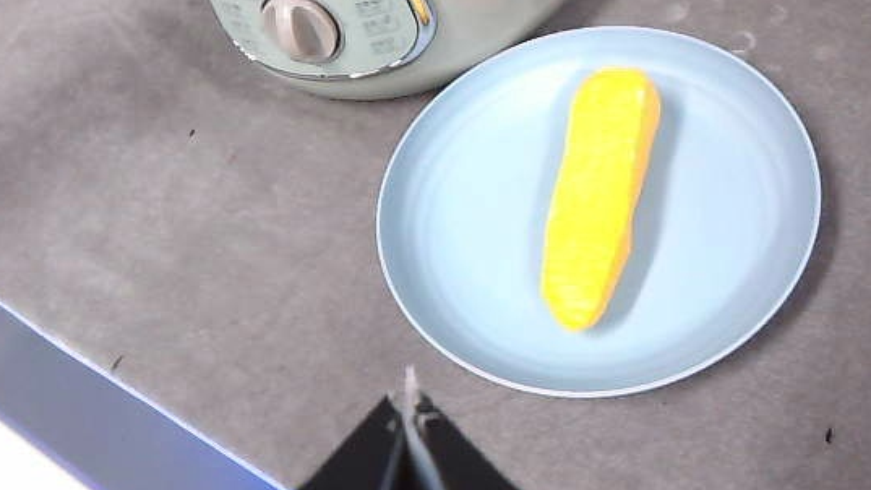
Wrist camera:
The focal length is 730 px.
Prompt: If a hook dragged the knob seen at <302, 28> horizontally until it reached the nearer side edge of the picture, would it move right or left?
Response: left

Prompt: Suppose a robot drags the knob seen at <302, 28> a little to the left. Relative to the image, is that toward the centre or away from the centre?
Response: away from the centre

